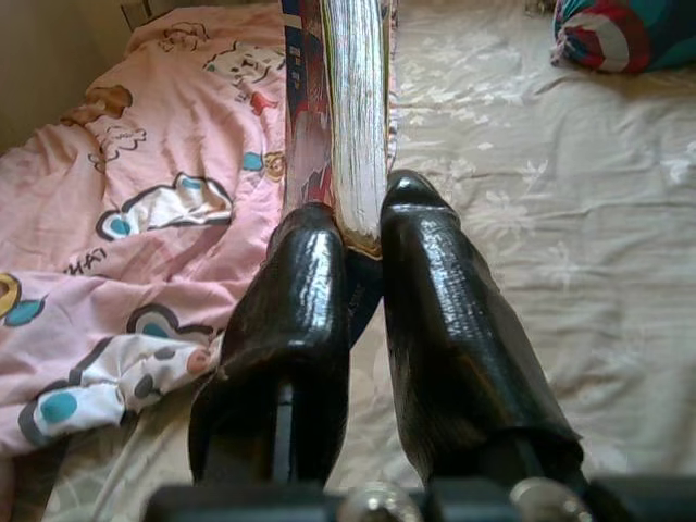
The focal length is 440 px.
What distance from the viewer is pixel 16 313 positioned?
41.3 centimetres

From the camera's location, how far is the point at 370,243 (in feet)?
0.252

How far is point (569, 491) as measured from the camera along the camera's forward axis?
0.190 feet

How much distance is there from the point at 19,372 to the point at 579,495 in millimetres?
456

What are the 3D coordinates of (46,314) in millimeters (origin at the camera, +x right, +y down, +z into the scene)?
(-289, 55, 420)

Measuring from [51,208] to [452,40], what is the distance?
34.20 inches

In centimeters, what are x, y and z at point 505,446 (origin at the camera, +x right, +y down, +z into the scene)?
(2.5, 2.9, 6.6)

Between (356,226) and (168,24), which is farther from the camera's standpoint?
(168,24)

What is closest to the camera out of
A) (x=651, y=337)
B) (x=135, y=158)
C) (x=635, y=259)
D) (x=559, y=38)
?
(x=651, y=337)

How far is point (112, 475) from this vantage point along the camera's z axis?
0.373 metres

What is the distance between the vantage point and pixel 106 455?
382 mm

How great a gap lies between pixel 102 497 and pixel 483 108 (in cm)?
76.4

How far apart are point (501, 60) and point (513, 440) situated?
0.976 metres

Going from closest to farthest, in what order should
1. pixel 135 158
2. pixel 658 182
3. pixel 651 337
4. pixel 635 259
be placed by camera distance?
1. pixel 651 337
2. pixel 635 259
3. pixel 658 182
4. pixel 135 158

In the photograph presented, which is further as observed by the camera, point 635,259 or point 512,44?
point 512,44

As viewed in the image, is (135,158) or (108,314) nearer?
(108,314)

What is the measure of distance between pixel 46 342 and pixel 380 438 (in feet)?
1.067

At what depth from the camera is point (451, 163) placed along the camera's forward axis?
66.5 centimetres

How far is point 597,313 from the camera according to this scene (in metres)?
0.452

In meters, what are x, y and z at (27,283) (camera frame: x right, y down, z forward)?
(-0.325, 0.026, 0.445)

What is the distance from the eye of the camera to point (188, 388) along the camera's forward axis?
428 millimetres

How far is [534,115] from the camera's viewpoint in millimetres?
731

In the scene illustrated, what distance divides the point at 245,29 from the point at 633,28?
840 mm
